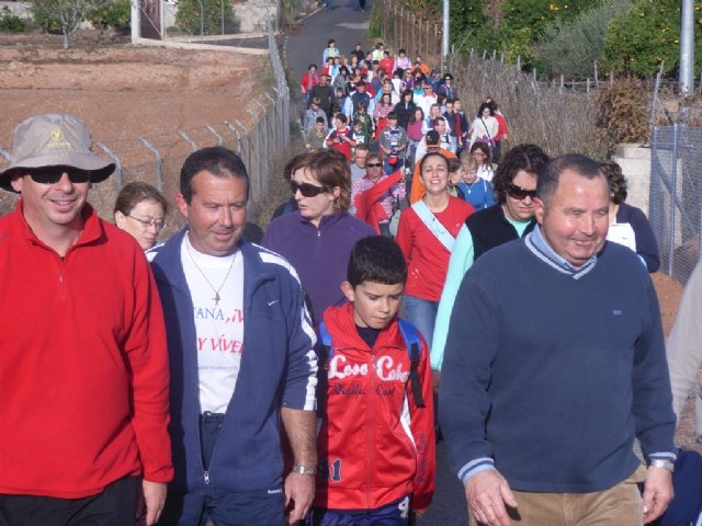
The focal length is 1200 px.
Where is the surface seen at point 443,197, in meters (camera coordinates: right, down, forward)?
(0.67, -0.47, 8.66)

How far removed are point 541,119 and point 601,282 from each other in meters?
21.8

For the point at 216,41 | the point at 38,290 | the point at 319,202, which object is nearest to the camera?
the point at 38,290

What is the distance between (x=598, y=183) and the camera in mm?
4312

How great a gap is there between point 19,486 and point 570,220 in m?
2.09

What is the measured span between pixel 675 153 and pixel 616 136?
3786mm

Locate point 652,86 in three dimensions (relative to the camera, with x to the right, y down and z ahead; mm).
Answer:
(5013, -2949, 19953)

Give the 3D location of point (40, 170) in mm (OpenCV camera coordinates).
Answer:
(-1032, -308, 3979)

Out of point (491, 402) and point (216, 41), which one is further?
point (216, 41)

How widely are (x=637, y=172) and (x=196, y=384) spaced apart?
13335mm

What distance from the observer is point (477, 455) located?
417cm

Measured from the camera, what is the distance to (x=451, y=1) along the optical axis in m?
52.6

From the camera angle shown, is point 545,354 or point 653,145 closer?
point 545,354

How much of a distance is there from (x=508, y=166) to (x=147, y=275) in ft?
8.09

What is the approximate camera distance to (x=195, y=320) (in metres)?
4.58

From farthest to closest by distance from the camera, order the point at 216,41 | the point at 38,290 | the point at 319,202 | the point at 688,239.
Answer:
the point at 216,41
the point at 688,239
the point at 319,202
the point at 38,290

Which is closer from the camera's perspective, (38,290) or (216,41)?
(38,290)

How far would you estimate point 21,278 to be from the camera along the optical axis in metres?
3.89

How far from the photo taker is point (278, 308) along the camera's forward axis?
4.65 metres

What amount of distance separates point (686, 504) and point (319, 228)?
2.76 metres

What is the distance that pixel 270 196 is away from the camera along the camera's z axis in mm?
19719

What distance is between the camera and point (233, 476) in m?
4.53

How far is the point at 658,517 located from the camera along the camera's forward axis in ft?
15.2
